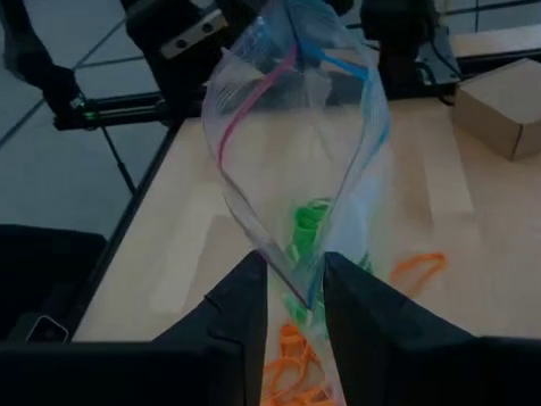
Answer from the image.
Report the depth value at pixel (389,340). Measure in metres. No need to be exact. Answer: Looks like 0.06 m.
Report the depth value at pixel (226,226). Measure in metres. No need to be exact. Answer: Looks like 0.46 m.
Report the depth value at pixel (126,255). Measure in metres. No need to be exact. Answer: Looks like 0.45 m.
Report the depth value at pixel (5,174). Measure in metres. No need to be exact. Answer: Looks like 2.03 m.
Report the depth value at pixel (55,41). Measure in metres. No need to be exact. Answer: Looks like 3.36 m.
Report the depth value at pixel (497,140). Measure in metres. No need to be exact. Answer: Looks like 0.44 m.
